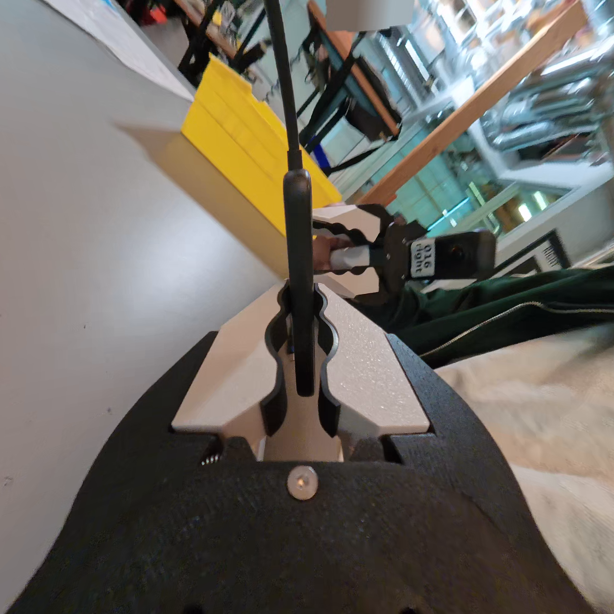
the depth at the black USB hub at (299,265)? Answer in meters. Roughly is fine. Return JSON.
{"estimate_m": 0.11}
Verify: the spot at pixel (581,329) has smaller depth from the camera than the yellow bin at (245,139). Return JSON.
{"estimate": true}
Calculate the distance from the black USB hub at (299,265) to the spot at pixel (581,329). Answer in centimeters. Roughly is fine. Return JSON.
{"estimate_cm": 35}
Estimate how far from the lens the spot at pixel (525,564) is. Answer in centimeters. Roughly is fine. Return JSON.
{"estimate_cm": 4}
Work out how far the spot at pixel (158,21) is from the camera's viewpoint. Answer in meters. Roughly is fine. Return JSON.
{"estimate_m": 2.75}
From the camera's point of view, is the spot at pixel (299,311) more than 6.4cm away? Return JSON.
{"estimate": true}
